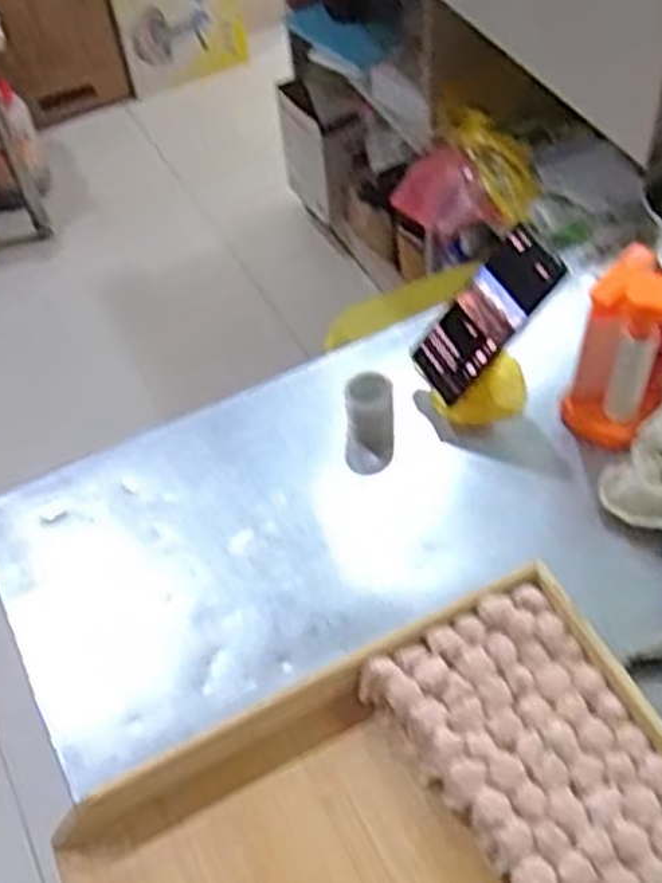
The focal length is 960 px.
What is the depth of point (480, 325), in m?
0.834
